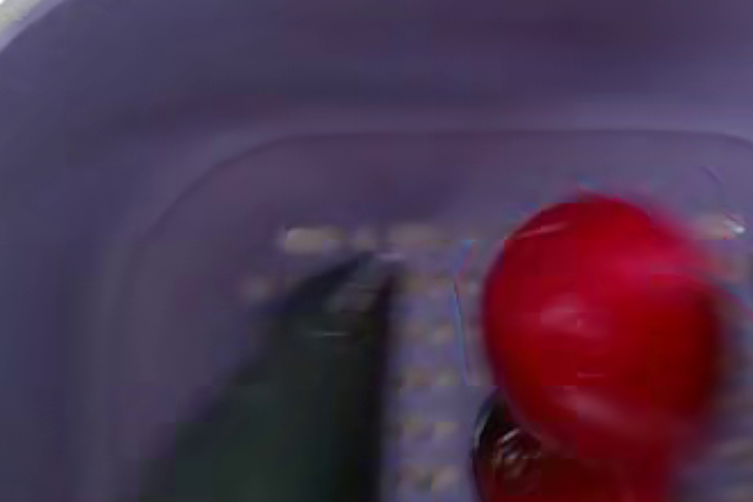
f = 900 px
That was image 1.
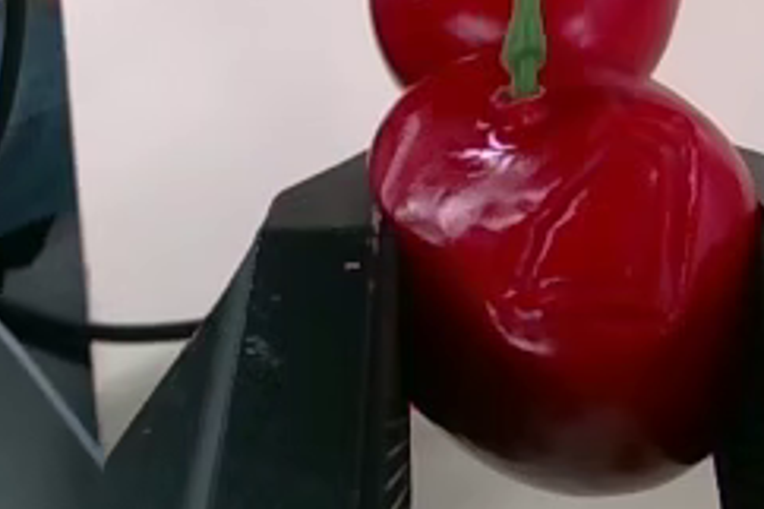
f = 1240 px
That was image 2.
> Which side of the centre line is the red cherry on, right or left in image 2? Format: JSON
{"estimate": "right"}
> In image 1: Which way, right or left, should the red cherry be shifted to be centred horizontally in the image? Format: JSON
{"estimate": "left"}
